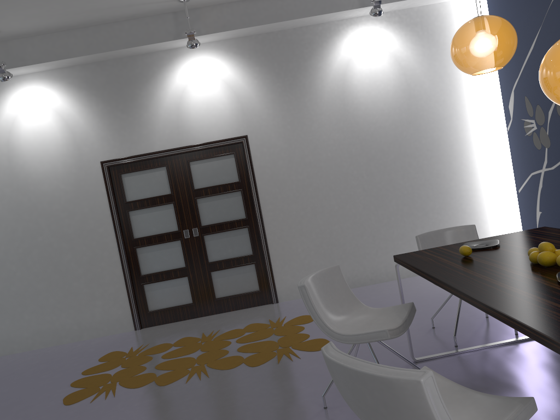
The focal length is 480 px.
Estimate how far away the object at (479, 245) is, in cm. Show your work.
Endpoints: (462, 245), (499, 241)
True span ≈ 24.5 cm
Span in the image = √((499 - 462)² + (245 - 241)²) = 37 px
Depth = focal length · true span / span in the image = 480 · 24.5 / 37 = 317.8 cm
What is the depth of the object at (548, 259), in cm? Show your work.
Endpoints: (537, 258), (556, 258)
True span ≈ 9.8 cm
Span in the image = 556 - 537 = 19 px
Depth = focal length · true span / span in the image = 480 · 9.8 / 19 = 247.6 cm
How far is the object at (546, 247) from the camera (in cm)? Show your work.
Endpoints: (538, 248), (555, 248)
True span ≈ 9.1 cm
Span in the image = 555 - 538 = 17 px
Depth = focal length · true span / span in the image = 480 · 9.1 / 17 = 256.9 cm
